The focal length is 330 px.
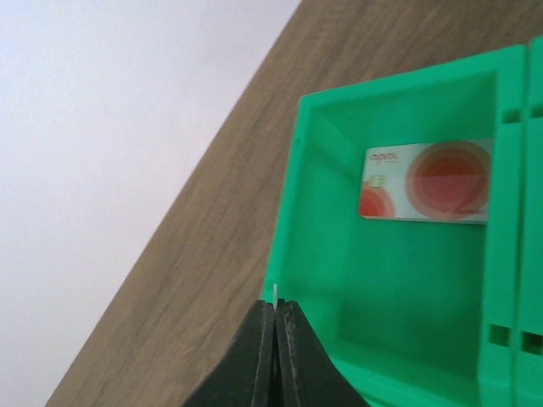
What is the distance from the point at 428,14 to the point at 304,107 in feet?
0.490

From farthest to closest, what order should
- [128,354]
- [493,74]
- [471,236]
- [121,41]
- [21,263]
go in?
[128,354] → [21,263] → [121,41] → [471,236] → [493,74]

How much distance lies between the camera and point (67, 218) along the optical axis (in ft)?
1.192

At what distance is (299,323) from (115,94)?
325 millimetres

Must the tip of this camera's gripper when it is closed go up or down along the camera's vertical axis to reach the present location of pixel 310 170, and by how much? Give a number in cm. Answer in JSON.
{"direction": "up", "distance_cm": 5.6}

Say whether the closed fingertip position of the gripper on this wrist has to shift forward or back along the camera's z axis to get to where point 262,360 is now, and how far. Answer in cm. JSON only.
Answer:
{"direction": "back", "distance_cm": 3.1}

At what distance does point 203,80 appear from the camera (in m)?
0.369

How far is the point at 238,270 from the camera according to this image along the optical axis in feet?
1.053

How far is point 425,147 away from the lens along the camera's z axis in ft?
0.748

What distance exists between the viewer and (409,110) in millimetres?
193

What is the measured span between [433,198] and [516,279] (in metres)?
0.102

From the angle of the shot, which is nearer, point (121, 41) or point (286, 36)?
point (121, 41)

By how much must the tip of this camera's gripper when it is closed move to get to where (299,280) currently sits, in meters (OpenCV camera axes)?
(0.017, 0.013, 0.111)

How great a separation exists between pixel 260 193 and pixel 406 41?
186 mm

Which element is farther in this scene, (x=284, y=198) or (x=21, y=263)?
(x=21, y=263)

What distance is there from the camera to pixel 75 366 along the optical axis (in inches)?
18.42

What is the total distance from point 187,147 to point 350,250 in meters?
0.244

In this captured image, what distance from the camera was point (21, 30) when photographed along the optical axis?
0.861ft

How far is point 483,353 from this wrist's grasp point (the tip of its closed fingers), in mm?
85

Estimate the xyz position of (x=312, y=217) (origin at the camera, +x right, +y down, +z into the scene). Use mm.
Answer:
(28, 9, 218)

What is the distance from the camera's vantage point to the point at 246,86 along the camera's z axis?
0.399m

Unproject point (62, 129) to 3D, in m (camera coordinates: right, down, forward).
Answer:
(-0.199, -0.071, 0.315)

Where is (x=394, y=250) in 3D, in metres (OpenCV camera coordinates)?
(0.087, 0.033, 0.230)

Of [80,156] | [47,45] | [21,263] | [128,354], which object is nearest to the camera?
[47,45]

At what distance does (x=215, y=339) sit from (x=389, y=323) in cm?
17.0

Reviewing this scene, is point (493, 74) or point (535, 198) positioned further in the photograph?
point (493, 74)

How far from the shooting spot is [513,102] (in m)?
0.137
